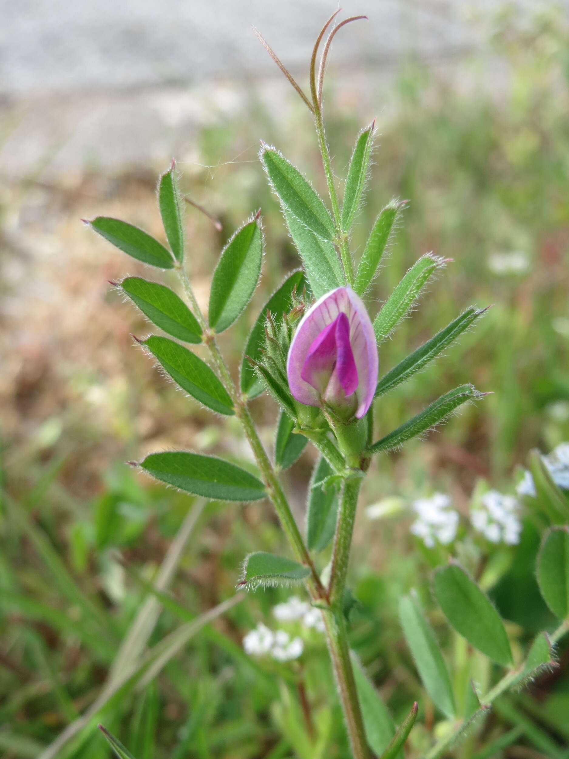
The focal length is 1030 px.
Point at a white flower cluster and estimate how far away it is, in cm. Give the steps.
Position in the image: (281, 637)
Edges: (251, 654), (319, 609)
Span in the image = sqrt((319 - 251)^2 + (654 - 609)^2) = 82 px
Actual span ≈ 1.6 cm
Distance from the camera = focal length * actual span / span in the image = 1030 * 1.6 / 82 = 20.1 cm
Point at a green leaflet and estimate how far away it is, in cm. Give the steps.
Position in the image: (259, 330)
Edges: (242, 391), (292, 272)
Span in the image = sqrt((292 - 242)^2 + (391 - 272)^2) = 129 px
Actual span ≈ 2.0 cm
Distance from the camera = focal length * actual span / span in the image = 1030 * 2.0 / 129 = 16.0 cm
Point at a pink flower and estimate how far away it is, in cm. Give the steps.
Position in the image: (334, 355)
Edges: (334, 407), (337, 288)
Span in the image = sqrt((337 - 334)^2 + (407 - 288)^2) = 119 px
Actual span ≈ 1.5 cm
Distance from the camera = focal length * actual span / span in the image = 1030 * 1.5 / 119 = 13.0 cm
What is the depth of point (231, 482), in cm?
15.7
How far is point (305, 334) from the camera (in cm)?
12.8
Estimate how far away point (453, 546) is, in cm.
20.6
